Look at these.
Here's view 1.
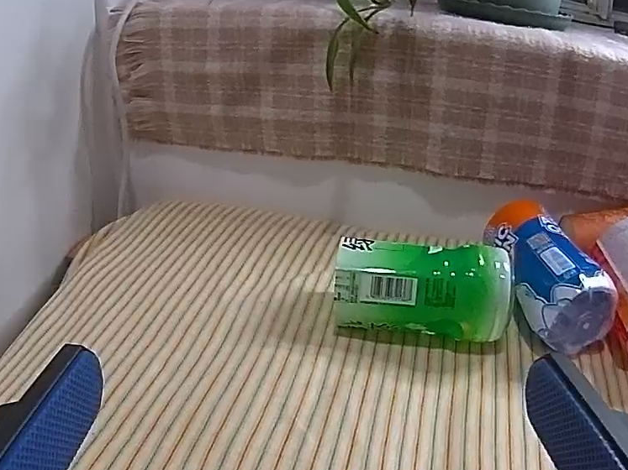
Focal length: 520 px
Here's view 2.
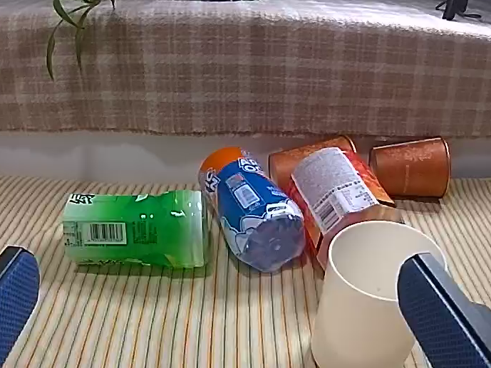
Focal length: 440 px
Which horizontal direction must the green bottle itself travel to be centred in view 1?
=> Left
